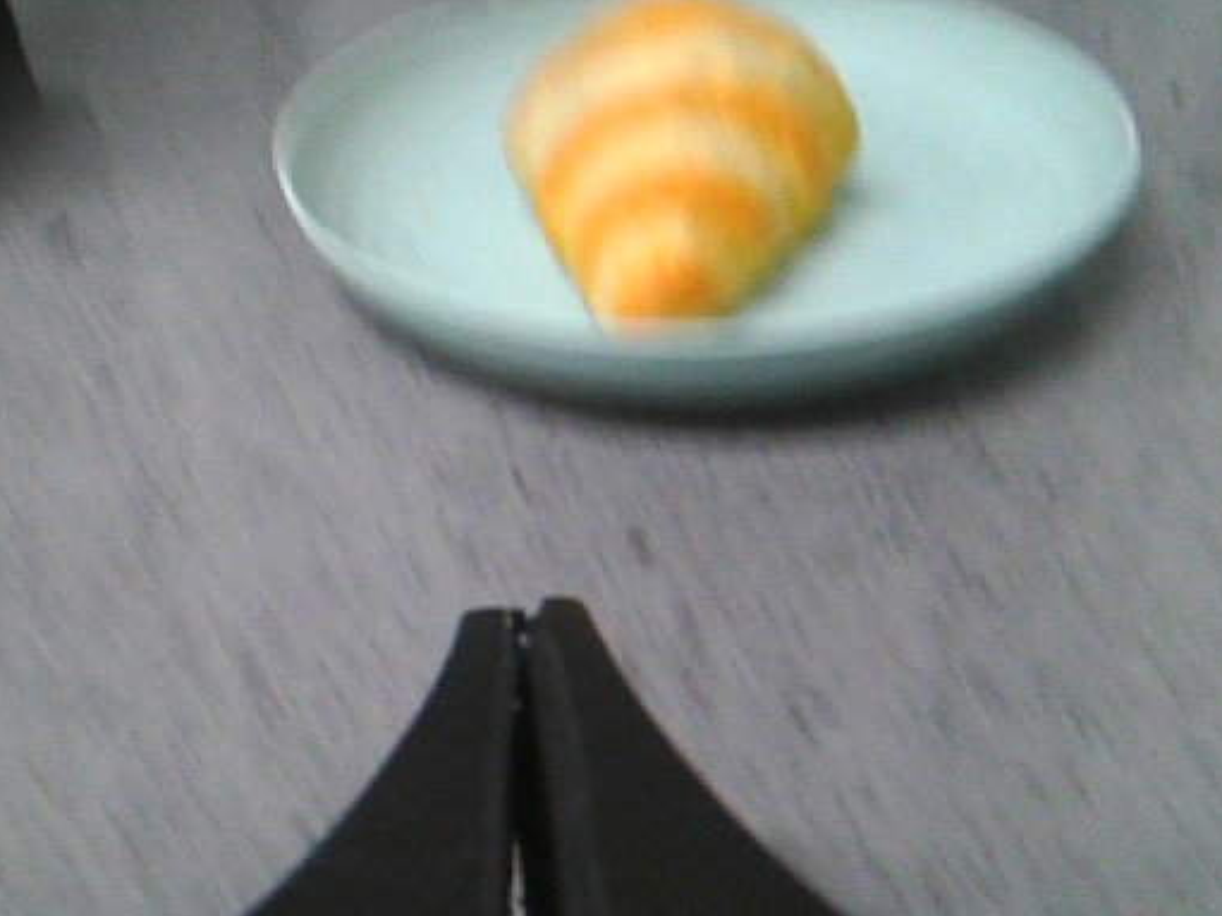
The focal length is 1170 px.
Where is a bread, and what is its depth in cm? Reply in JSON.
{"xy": [682, 144], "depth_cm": 25.2}
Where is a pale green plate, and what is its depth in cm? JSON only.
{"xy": [981, 257], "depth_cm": 27.0}
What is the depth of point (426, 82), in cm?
35.6
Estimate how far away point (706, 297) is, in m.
0.247
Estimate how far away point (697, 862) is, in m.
0.071
